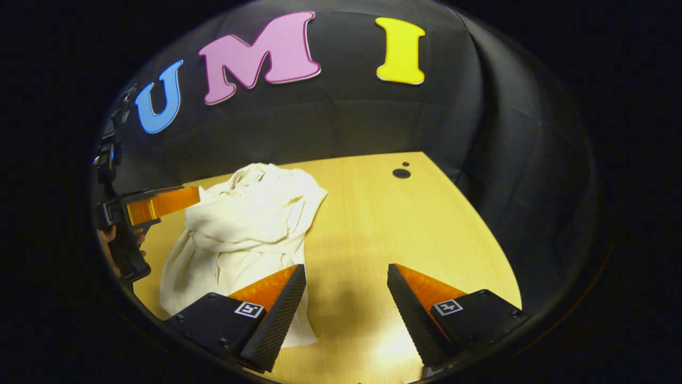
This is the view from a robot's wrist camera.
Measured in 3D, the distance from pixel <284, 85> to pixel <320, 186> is 34cm.
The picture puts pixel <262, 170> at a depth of 54cm.
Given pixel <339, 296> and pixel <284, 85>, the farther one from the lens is pixel <284, 85>.
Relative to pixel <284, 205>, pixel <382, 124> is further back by 13cm.
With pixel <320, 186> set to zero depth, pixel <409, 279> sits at -33cm.
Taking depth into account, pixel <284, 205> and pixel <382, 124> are 41cm apart.
